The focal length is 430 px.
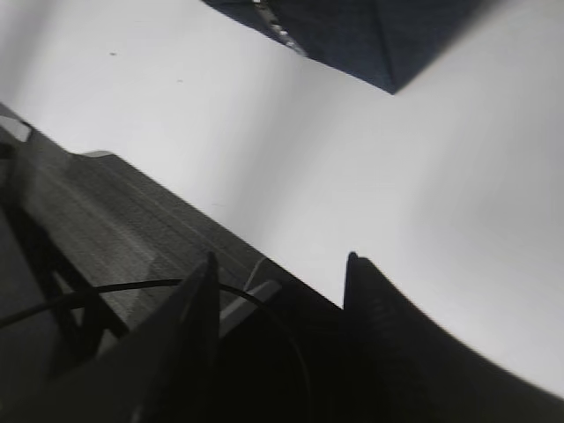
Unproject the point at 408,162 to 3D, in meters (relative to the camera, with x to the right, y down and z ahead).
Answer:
(0.081, -0.021, 0.281)

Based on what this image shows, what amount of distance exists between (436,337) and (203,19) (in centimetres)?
35.4

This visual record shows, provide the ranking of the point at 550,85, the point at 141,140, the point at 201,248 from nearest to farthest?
the point at 550,85
the point at 141,140
the point at 201,248

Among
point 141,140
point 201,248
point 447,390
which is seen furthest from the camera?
point 201,248

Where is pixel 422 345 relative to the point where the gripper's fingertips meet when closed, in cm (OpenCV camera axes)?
(2.6, 0.1, -4.5)

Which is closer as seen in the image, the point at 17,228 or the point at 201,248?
the point at 17,228

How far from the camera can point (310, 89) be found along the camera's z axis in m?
0.318

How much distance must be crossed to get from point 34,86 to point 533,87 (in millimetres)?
471

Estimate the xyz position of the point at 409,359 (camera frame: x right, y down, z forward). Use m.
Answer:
(0.021, 0.027, 0.072)

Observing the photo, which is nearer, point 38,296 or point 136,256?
point 38,296

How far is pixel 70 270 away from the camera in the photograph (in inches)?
18.64

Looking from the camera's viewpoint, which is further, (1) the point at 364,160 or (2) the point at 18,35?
(2) the point at 18,35

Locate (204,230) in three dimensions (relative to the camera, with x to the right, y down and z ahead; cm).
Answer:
(-23.4, 10.4, 128.0)

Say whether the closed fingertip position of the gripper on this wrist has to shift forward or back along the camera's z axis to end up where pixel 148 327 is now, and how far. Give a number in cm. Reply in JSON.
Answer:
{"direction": "back", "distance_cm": 3.8}

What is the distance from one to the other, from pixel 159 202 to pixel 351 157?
1162mm

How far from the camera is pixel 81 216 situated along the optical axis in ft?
5.044

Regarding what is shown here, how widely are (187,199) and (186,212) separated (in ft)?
3.227

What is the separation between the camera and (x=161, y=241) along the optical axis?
1354 millimetres

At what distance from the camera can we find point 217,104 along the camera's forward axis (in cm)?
35.6

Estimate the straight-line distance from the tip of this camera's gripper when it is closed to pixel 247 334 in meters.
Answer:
0.519

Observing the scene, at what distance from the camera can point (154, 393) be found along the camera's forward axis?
6.4 centimetres

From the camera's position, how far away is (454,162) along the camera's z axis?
0.880 feet

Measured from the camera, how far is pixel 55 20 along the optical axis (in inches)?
18.26

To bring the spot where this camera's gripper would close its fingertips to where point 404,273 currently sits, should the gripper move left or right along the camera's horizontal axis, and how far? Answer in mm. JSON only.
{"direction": "right", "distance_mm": 78}

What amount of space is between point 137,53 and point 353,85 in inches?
8.57

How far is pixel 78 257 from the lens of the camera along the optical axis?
1.525m
